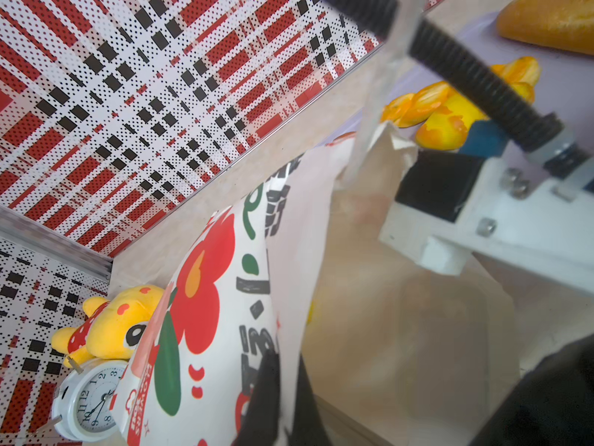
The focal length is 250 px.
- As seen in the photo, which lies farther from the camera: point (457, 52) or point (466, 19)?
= point (466, 19)
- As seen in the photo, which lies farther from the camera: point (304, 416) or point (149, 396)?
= point (149, 396)
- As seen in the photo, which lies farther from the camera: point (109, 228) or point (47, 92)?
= point (109, 228)
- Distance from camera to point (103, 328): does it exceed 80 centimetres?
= no
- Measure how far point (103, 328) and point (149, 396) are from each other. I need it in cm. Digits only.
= 24.8
